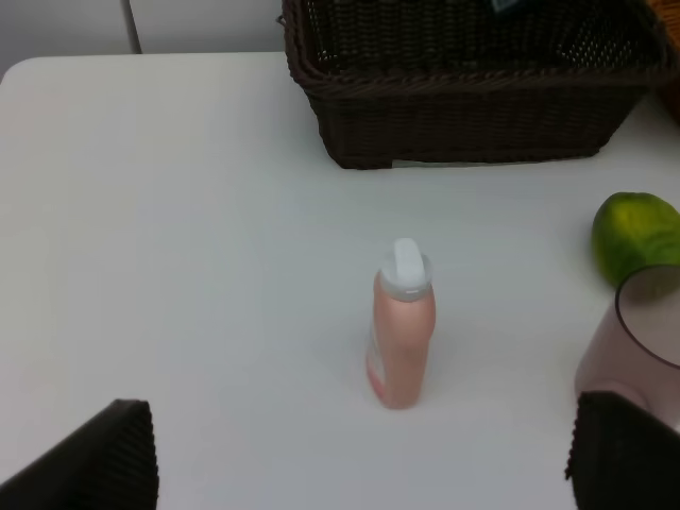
The pink white-capped bottle is at a depth of 34.1 cm.
Measured from the camera, the green fruit is 43.3 cm away.
Side to side, the width of the pink white-capped bottle is about 3.5 cm.
Measured in 3D, the distance from the dark basket at x=468, y=118 to the pink white-capped bottle at x=404, y=330 is 21.4 cm.
